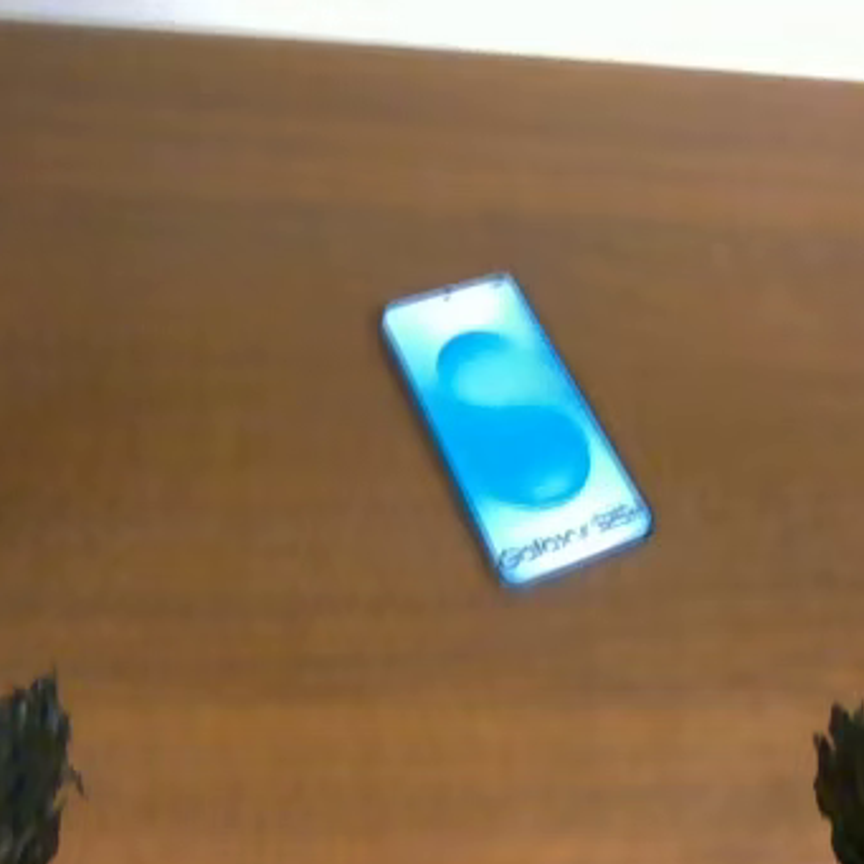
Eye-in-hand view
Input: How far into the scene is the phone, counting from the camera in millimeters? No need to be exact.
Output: Approx. 365 mm
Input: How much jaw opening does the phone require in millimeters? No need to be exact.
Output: Approx. 75 mm
